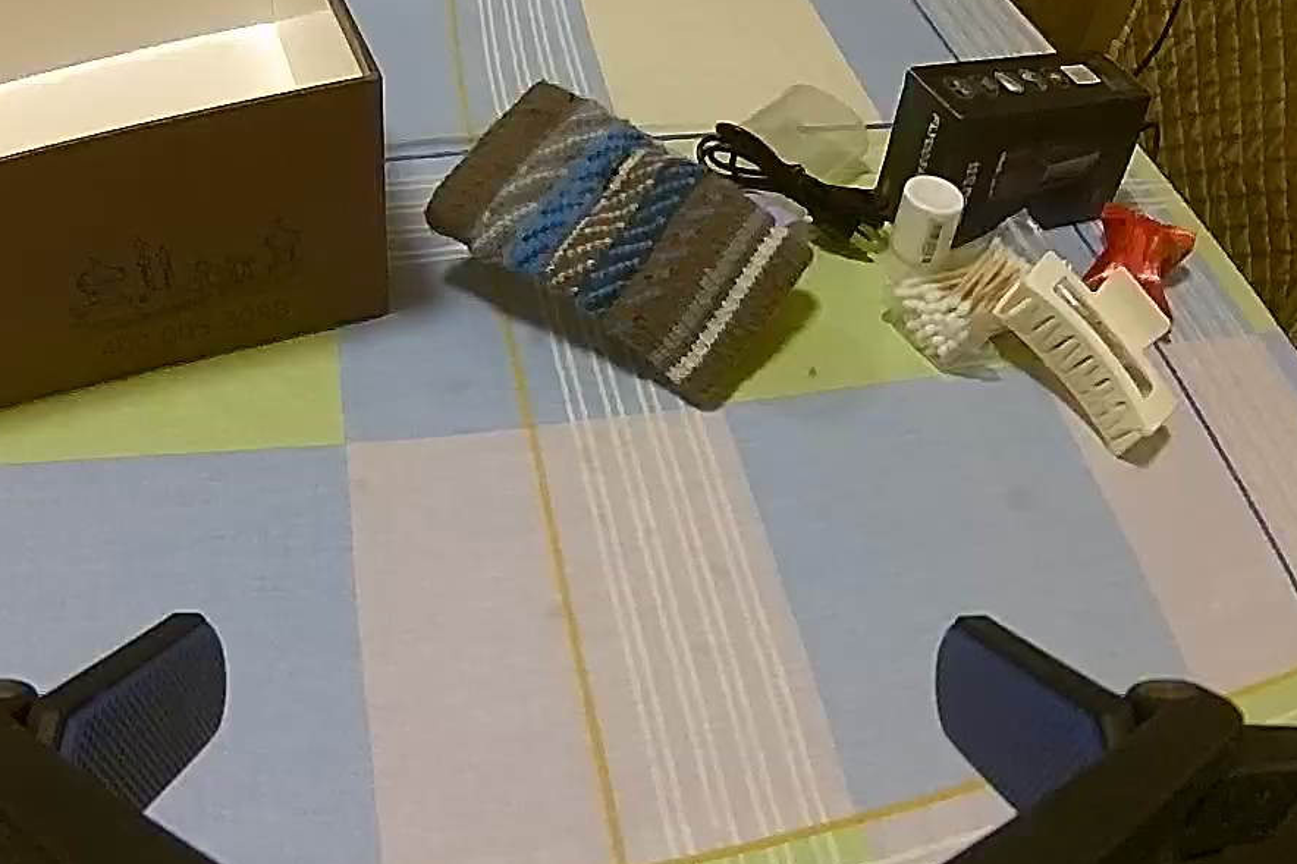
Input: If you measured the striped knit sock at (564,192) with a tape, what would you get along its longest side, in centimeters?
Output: Best guess, 13.7cm.
